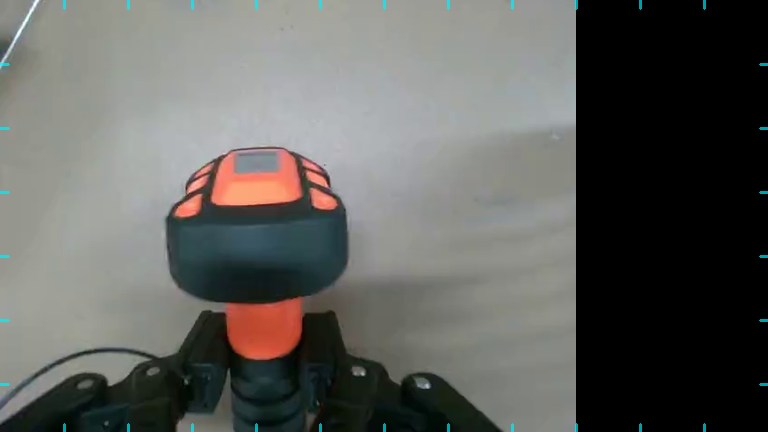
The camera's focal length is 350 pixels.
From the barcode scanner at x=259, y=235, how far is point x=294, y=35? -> About 16.3 centimetres.
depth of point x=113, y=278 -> About 20.5 centimetres.
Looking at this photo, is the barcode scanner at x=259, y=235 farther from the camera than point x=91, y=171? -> No.
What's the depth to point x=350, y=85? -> About 20.4 centimetres.
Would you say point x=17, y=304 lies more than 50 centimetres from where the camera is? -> No.
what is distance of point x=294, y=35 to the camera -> About 20.5 centimetres.
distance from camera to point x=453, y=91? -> About 20.3 centimetres.
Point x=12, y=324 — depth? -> About 20.6 centimetres.
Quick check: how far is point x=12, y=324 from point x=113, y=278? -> About 6.8 centimetres.
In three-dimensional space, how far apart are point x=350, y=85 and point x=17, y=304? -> About 23.7 centimetres.
